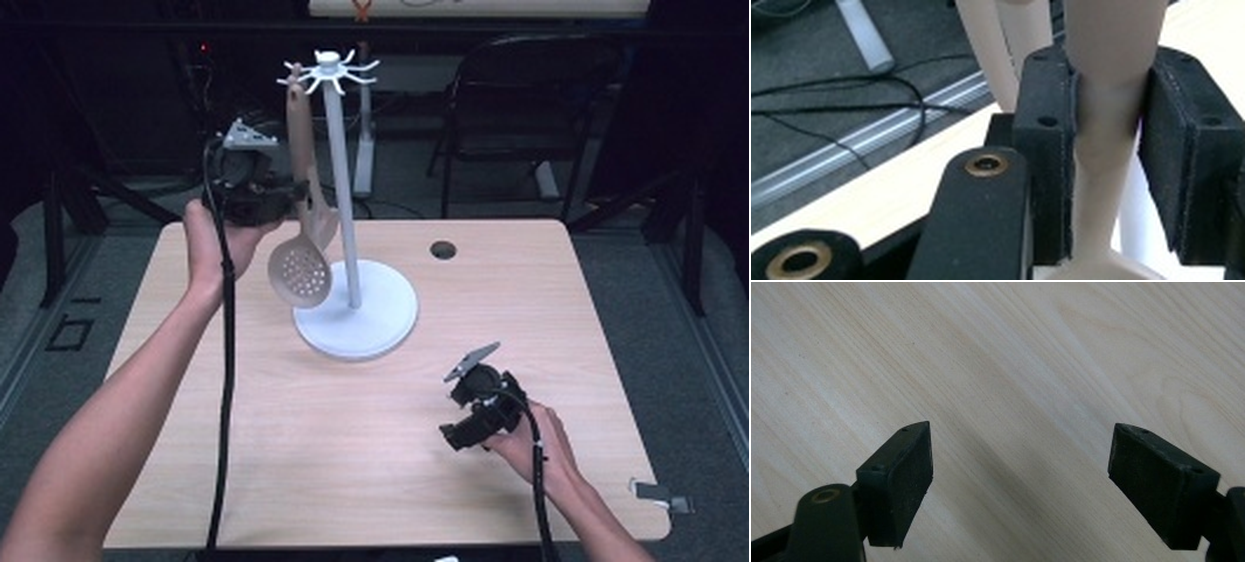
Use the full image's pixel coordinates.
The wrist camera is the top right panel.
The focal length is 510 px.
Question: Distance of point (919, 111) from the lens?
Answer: 4.5 feet

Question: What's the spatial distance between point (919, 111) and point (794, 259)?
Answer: 4.4 feet

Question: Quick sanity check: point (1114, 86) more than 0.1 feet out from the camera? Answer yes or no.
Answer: Yes

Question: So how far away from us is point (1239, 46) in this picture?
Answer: 1.6 feet

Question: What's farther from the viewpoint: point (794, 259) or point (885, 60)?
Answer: Point (885, 60)

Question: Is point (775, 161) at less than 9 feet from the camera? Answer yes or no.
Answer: Yes

